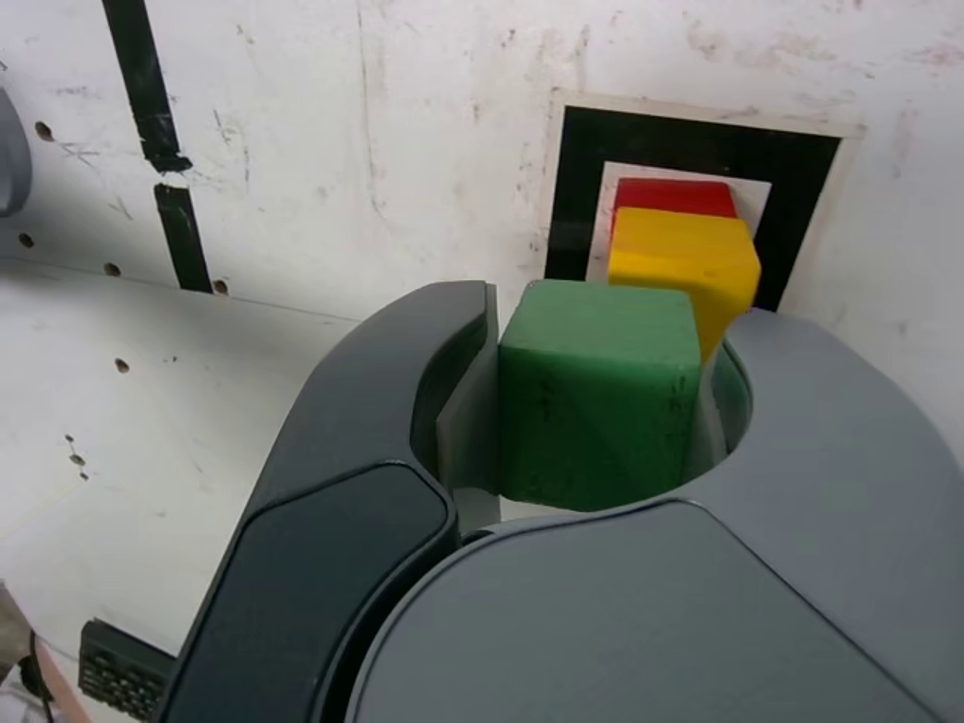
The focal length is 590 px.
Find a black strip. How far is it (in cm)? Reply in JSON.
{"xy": [175, 207], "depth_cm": 28.2}
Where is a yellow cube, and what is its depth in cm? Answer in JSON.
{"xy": [698, 255], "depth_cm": 15.0}
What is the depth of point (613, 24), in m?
0.197
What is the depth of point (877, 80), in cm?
18.8
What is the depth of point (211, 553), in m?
0.442
